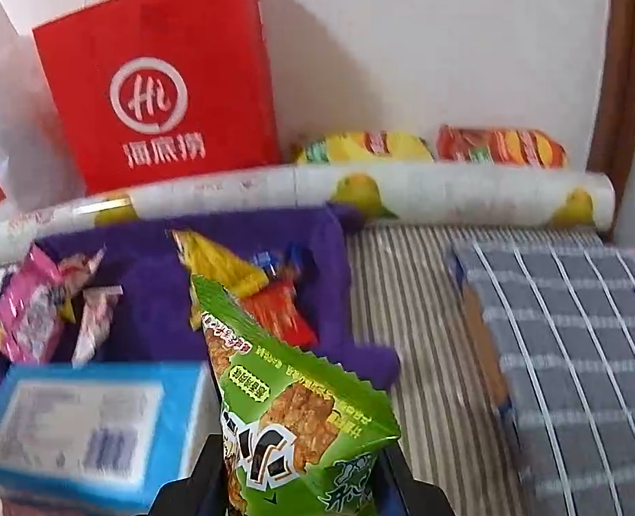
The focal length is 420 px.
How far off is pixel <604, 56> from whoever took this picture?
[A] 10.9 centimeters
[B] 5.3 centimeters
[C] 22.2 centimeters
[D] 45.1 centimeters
D
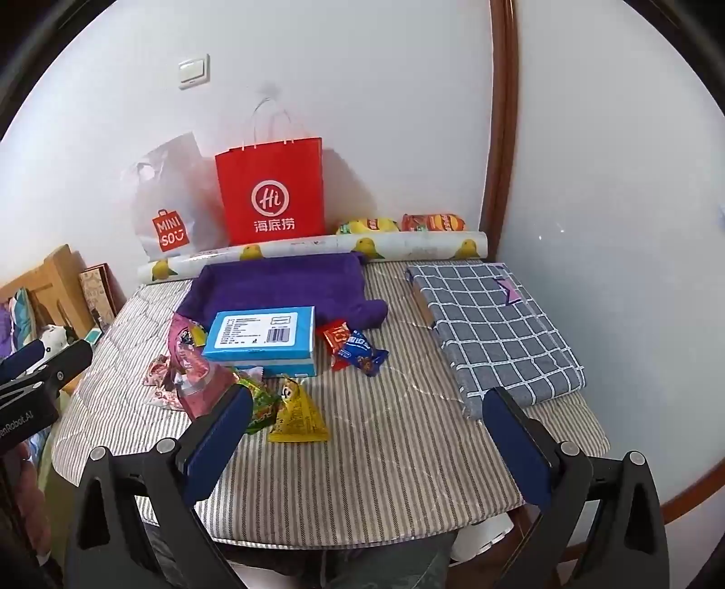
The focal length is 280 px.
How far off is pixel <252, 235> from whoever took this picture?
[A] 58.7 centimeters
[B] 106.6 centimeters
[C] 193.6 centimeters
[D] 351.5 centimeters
A
